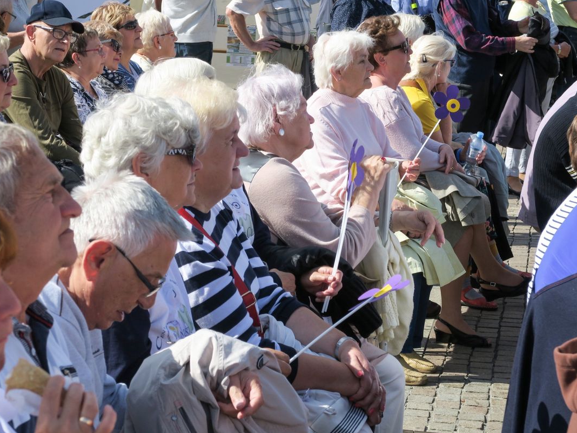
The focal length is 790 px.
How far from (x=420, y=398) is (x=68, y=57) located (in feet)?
10.4

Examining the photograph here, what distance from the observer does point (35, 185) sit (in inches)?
66.8

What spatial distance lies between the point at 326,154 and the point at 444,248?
984 millimetres

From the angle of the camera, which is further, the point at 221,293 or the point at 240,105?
the point at 240,105

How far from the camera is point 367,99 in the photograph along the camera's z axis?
5029 mm

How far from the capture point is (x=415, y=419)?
3922mm

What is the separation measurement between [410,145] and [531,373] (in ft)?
8.03

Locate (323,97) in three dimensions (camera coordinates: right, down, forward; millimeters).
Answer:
(200, -674, 4486)

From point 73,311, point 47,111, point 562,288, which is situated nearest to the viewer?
point 73,311

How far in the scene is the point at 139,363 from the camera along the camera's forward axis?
225 cm

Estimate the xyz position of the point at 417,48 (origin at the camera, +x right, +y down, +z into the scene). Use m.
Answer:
(0.91, -1.18, 5.57)

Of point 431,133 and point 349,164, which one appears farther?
point 431,133

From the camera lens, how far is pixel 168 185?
2.55m

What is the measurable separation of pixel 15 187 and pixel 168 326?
0.82 meters

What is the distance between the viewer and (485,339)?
4878mm

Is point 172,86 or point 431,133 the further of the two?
point 431,133

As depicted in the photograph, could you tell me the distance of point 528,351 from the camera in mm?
2700

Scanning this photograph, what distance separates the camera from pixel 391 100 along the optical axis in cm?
499

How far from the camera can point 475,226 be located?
5.22 m

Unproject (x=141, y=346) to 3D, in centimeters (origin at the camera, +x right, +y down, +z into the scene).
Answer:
(-42, 37, 225)

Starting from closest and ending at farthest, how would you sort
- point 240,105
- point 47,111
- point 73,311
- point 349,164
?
point 73,311
point 240,105
point 349,164
point 47,111

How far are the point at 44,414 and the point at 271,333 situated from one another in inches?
60.7

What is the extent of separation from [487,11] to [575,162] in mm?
5116
